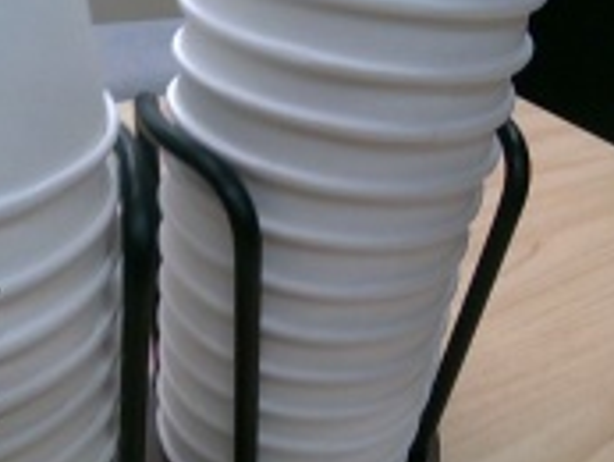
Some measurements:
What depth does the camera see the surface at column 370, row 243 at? 0.182 m.
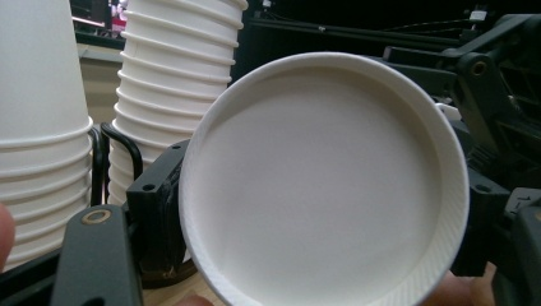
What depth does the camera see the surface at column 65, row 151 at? 0.157 m.
